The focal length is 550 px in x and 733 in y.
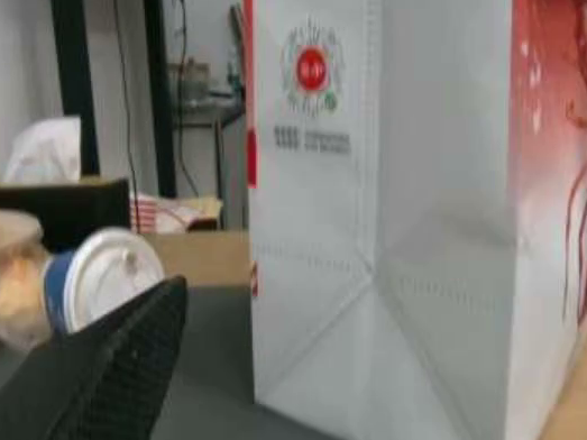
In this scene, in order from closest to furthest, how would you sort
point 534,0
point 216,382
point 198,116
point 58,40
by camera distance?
point 534,0 < point 216,382 < point 58,40 < point 198,116

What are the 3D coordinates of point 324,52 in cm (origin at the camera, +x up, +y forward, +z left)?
(7.3, 32.6, -1.9)

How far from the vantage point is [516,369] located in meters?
0.275

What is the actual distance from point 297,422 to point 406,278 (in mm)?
126

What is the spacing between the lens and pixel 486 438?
281mm

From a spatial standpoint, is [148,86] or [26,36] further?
[148,86]

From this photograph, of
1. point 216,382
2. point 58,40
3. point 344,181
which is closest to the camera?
point 344,181

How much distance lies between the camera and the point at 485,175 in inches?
10.47

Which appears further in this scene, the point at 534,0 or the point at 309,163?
the point at 309,163

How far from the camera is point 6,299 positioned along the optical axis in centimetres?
52.4

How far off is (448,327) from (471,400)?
0.033 m

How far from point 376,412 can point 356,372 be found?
23mm

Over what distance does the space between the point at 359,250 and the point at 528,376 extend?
0.368 feet

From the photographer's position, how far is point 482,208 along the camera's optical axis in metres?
0.270

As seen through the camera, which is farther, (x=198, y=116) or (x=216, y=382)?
(x=198, y=116)

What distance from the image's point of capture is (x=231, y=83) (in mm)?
2568

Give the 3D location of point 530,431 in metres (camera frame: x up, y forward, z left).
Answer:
(-0.095, 0.304, -0.141)

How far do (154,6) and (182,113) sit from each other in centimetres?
36.7

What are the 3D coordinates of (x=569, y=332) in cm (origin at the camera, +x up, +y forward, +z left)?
(-5.8, 34.7, -18.8)

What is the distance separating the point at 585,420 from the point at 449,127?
193mm

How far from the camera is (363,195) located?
321mm

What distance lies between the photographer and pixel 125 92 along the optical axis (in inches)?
49.17

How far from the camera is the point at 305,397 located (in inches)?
14.46
